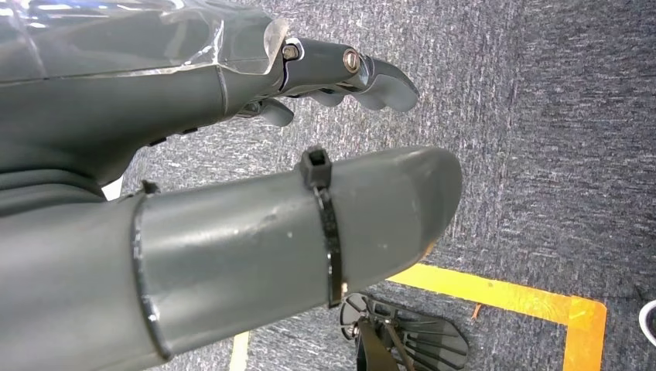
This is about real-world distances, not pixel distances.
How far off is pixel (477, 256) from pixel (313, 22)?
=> Straight-line distance, pixel (313, 22) to pixel (477, 256): 67.1 centimetres.
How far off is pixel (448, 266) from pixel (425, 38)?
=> Straight-line distance, pixel (425, 38) to pixel (448, 266): 47.4 centimetres.
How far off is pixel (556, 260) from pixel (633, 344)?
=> Straight-line distance, pixel (633, 344) to pixel (556, 260): 15.3 centimetres.
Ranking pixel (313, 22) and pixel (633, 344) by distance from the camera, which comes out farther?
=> Depth comparison of pixel (313, 22) and pixel (633, 344): the farther is pixel (313, 22).
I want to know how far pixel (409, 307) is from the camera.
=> Pixel (409, 307) sits 66.9 centimetres from the camera.
